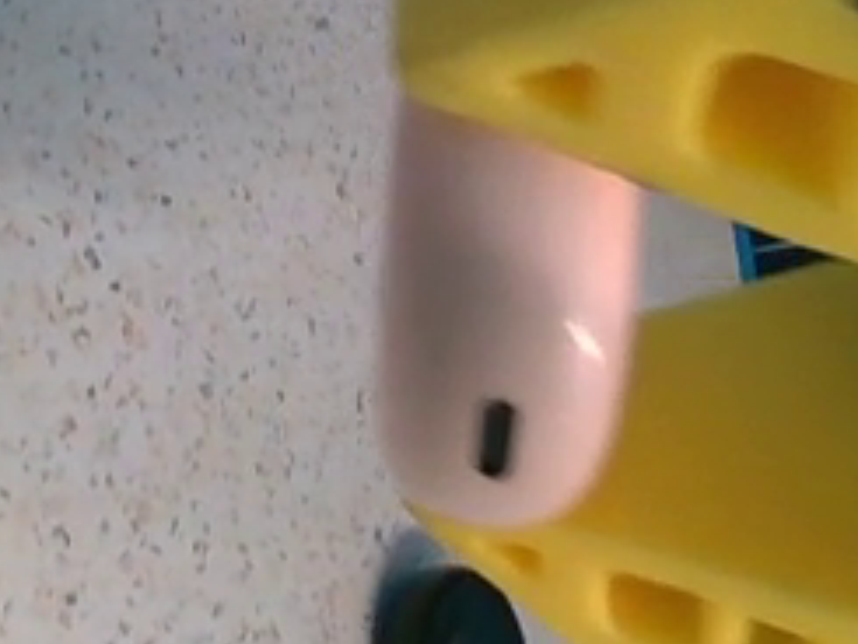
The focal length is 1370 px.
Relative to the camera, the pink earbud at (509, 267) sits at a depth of four inches.
